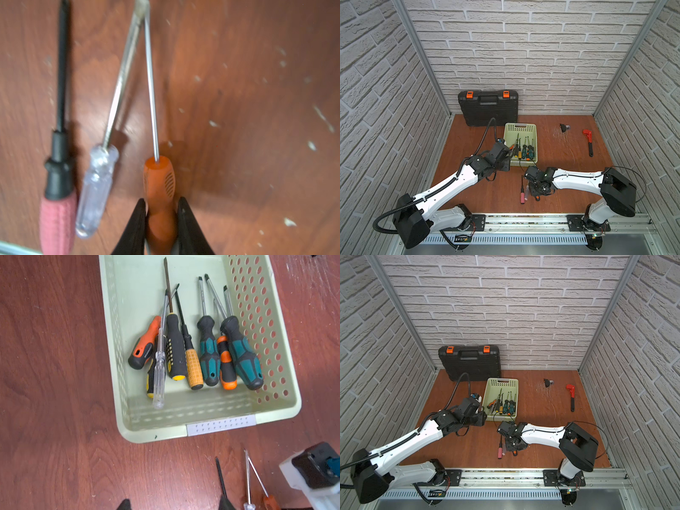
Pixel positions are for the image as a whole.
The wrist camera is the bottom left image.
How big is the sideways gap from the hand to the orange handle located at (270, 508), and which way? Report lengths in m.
0.134 to the right
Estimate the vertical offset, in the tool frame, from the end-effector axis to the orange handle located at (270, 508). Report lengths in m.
0.155 down
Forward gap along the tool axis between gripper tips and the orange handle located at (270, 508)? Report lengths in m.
0.100
